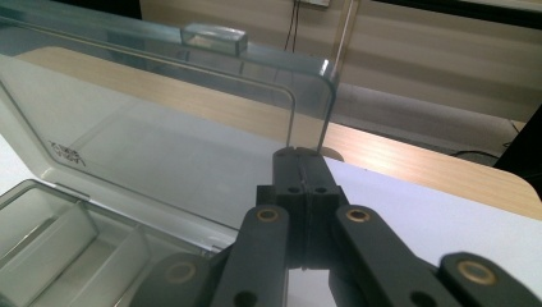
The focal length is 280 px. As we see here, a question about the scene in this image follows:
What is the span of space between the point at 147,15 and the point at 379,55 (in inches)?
47.78

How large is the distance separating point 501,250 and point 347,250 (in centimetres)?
26.3

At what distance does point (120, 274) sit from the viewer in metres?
0.175

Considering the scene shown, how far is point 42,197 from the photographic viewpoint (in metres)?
0.207

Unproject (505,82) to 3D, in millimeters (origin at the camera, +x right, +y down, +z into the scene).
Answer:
(1051, -315, 1233)

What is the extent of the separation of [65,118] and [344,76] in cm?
137.6

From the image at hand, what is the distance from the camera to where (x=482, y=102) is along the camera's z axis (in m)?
1.312

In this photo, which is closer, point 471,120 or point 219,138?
point 219,138

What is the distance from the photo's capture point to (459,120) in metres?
1.690

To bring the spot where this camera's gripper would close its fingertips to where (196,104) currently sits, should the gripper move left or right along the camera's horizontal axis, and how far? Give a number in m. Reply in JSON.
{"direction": "left", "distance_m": 0.040}

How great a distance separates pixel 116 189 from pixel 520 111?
169.8 cm

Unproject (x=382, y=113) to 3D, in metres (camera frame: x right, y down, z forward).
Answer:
(0.679, -0.240, 1.677)

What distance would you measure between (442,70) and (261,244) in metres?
1.503

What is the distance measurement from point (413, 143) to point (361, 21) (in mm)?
700

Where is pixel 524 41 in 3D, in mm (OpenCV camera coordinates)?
(1035, -453, 1127)

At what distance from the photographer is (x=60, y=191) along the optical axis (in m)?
0.200

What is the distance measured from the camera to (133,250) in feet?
0.593

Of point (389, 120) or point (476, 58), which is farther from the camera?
point (389, 120)

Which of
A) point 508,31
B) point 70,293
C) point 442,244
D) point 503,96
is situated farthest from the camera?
point 503,96

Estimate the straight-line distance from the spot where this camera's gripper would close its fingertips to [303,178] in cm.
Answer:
2.4

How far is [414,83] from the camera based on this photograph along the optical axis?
133.8 centimetres

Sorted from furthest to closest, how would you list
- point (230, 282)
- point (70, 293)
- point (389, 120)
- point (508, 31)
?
1. point (389, 120)
2. point (508, 31)
3. point (70, 293)
4. point (230, 282)

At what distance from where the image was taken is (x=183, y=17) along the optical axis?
1.431 meters

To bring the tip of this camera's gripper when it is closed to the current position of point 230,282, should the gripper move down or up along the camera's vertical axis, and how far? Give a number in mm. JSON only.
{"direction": "down", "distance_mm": 17}

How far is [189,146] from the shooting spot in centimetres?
15.0

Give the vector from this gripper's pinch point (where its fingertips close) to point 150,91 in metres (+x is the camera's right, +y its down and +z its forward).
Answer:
(-0.061, -0.033, 0.009)

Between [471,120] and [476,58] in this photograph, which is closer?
[476,58]
